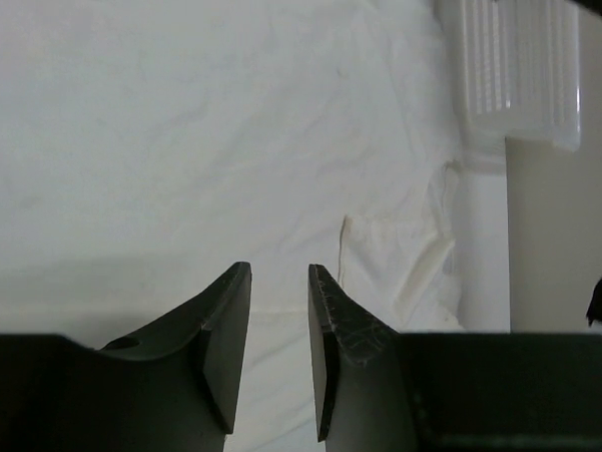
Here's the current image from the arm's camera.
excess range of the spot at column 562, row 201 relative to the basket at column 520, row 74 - 7 inches
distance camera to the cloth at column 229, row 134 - 10 inches
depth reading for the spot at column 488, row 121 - 22 inches
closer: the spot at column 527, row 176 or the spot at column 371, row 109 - The spot at column 371, row 109
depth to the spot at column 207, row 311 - 4 inches
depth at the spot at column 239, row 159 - 10 inches
